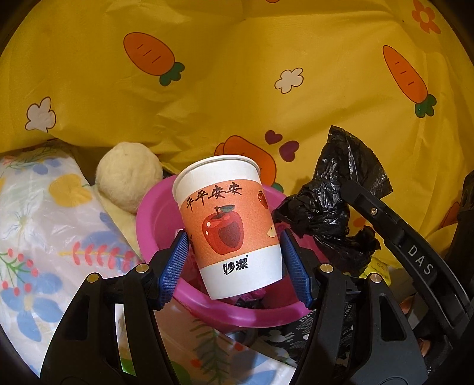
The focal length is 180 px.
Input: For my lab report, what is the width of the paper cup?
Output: about 0.052 m
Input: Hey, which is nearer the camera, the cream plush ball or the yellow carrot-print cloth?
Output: the cream plush ball
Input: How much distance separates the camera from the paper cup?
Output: about 0.094 m
